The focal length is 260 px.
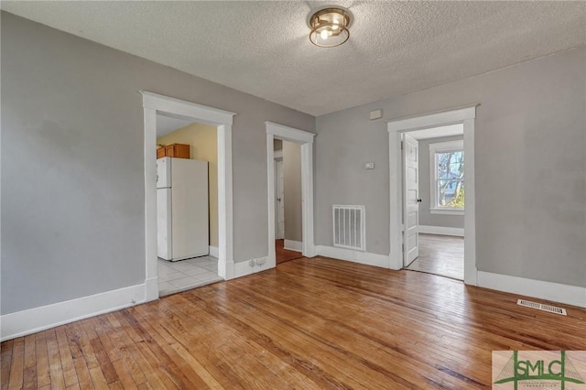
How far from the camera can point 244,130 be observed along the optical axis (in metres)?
3.64

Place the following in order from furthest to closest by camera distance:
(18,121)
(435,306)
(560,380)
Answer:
(435,306) > (18,121) > (560,380)

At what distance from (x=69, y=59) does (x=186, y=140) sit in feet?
9.86

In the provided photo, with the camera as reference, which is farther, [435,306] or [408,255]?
[408,255]

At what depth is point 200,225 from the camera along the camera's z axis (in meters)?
4.70

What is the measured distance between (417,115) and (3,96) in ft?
14.0

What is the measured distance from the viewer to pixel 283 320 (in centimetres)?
229

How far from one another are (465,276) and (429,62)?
254cm

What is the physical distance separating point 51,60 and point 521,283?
5082mm

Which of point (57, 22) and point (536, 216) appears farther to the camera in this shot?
point (536, 216)

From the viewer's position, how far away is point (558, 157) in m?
2.66

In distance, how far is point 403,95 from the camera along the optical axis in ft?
12.2

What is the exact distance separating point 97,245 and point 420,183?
7590mm

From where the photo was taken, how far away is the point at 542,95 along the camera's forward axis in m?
2.74

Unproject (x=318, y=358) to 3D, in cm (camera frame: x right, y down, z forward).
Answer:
(17, 111, 176)

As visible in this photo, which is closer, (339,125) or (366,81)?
(366,81)

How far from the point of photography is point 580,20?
2145 millimetres

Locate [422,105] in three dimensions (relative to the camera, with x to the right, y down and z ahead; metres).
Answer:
(1.77, -1.22, 3.56)

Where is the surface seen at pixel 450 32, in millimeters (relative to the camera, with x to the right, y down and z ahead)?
(1388, -1428, 2285)

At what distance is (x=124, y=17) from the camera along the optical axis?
6.83 feet

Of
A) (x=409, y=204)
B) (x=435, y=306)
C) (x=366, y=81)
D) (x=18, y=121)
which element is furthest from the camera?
(x=409, y=204)

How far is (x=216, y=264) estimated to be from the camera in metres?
4.21

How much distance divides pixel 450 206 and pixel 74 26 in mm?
8103
